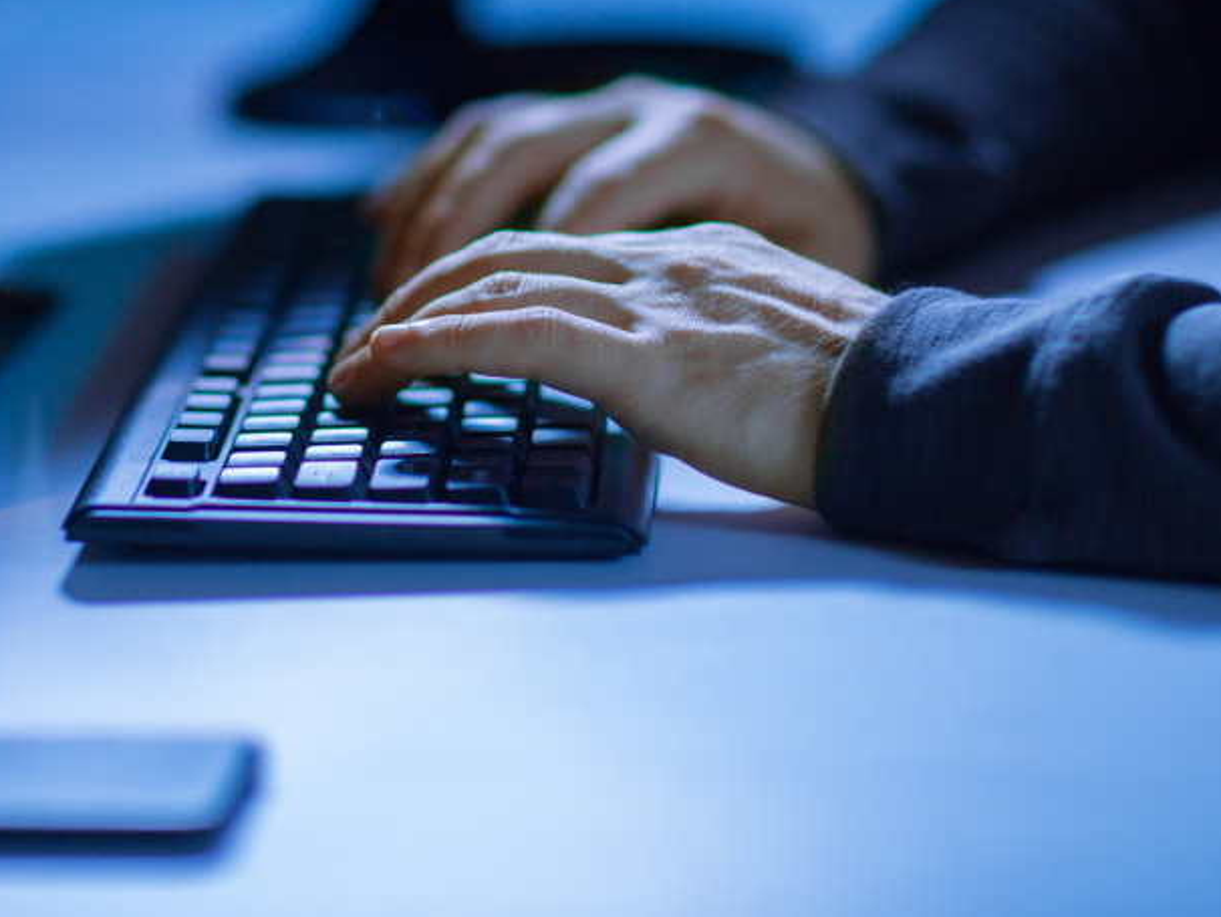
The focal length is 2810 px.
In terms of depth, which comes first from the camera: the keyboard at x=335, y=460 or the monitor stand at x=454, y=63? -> The keyboard
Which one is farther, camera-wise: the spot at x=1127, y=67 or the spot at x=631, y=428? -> The spot at x=1127, y=67
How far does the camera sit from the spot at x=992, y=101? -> Roughly 992 millimetres
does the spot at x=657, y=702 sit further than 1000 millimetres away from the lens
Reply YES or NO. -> NO
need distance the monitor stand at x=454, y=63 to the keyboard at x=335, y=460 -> Roughly 460 millimetres
